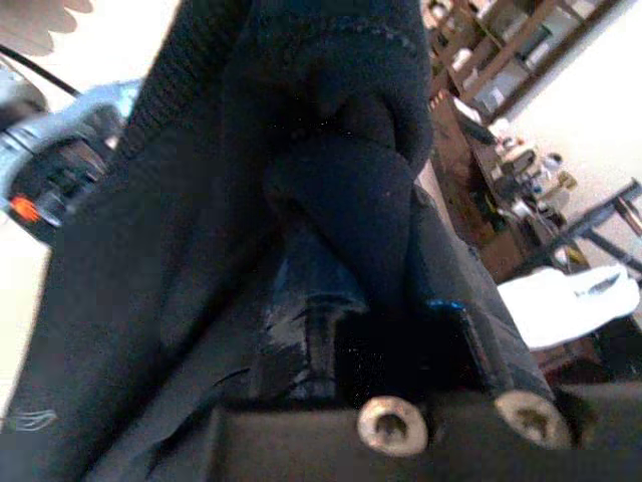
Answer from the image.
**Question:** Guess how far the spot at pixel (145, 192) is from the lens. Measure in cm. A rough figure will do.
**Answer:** 8 centimetres

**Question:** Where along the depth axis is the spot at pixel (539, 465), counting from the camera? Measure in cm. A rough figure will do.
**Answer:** 5 centimetres

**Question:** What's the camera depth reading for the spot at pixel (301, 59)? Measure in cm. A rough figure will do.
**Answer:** 6 centimetres

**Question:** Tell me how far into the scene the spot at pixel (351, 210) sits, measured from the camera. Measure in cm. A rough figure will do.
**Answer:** 6 centimetres

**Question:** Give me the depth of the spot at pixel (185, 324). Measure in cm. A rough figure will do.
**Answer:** 10 centimetres

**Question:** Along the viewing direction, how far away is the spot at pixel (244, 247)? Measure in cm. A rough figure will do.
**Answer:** 9 centimetres

